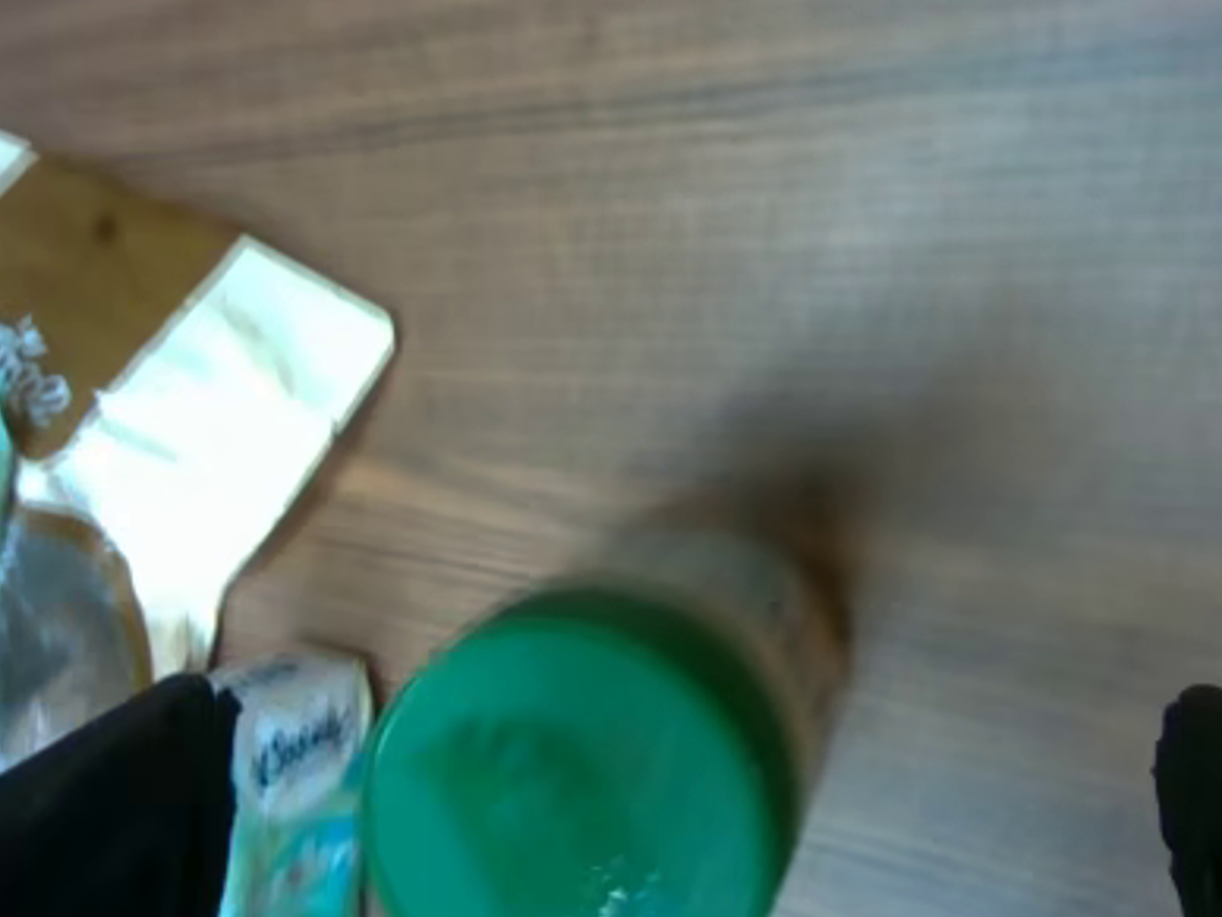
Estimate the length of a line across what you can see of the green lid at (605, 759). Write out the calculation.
Physical size ≈ 6.3 cm
Opposite edges: (370, 759), (788, 759)
Size in pixels = 788 − 370 = 418 px
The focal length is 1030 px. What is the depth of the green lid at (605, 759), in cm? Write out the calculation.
Depth = focal length × physical size ÷ size in pixels = 1030 × 6.3 ÷ 418 = 15.5 cm
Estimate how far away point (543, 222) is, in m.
0.234
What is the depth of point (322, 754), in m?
0.228
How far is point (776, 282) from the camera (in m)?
0.222
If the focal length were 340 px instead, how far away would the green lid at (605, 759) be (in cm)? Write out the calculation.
Depth = focal length × physical size ÷ size in pixels = 340 × 6.3 ÷ 418 = 5.1 cm
